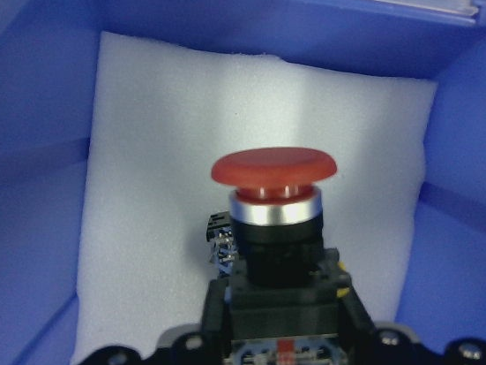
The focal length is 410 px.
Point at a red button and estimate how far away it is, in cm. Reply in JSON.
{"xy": [273, 168], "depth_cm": 14.0}
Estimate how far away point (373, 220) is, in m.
0.215
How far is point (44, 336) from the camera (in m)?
0.181
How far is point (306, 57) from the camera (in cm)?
20.5
